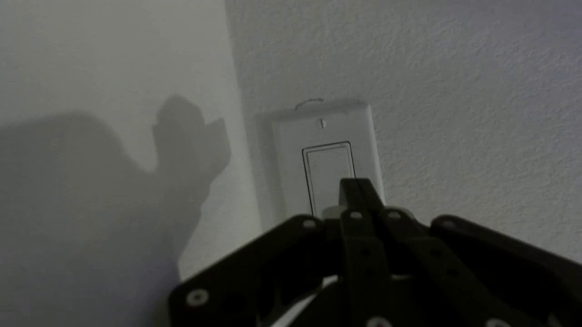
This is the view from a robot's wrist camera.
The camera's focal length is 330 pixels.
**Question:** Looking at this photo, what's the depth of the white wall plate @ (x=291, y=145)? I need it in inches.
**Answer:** About 9.2 inches.

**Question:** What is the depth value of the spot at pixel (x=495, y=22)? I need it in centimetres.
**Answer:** Its depth is about 22.2 centimetres.

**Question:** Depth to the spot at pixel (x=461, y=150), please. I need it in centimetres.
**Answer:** Around 22.9 centimetres.

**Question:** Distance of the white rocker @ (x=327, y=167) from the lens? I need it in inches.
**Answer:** Maybe 9.2 inches.

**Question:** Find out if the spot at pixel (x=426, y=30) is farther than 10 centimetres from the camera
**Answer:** yes

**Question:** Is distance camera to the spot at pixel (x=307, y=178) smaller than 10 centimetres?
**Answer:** no

